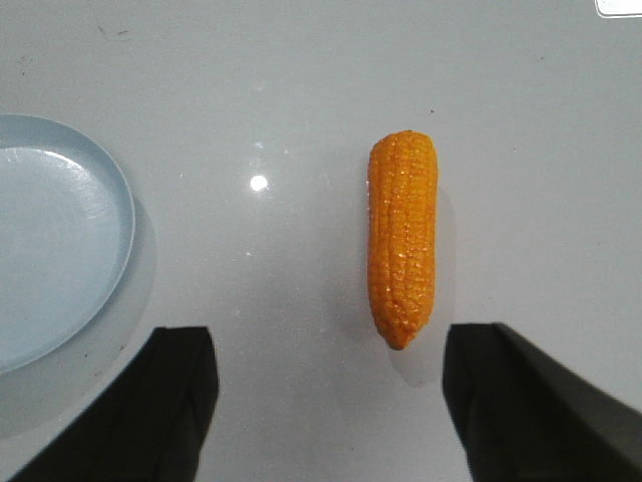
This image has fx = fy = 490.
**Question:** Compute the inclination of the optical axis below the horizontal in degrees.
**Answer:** 66

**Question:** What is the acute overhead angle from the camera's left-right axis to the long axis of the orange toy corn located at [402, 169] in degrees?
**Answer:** 85

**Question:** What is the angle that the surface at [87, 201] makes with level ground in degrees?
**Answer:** 0

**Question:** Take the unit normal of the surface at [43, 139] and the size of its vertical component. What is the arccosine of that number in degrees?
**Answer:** 39

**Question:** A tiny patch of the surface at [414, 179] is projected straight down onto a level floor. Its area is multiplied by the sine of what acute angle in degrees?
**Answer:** 77

